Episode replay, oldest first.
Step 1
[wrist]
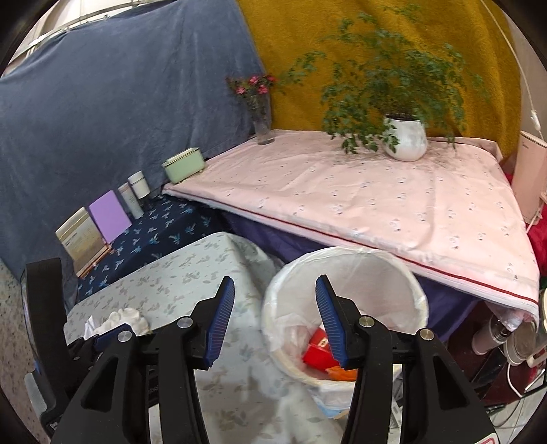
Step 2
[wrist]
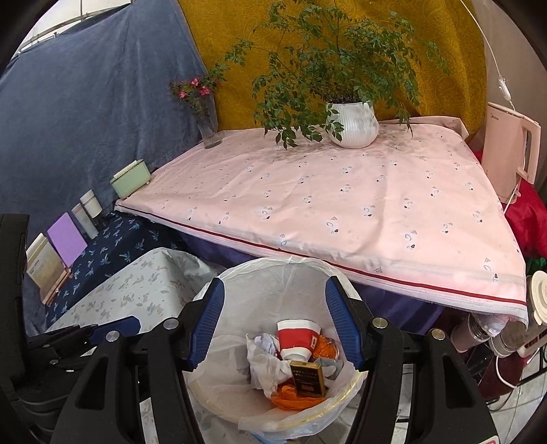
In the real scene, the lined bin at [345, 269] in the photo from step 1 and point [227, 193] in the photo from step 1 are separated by 41 cm, point to point.
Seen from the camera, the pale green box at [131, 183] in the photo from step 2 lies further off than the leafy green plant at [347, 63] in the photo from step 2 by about 42 cm.
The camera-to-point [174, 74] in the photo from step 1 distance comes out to 79 cm.
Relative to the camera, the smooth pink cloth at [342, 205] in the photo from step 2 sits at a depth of 37 cm.
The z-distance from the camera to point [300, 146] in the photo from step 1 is 89 cm.
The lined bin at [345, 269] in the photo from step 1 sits 39 cm from the camera.
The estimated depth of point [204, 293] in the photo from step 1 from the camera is 39 cm.
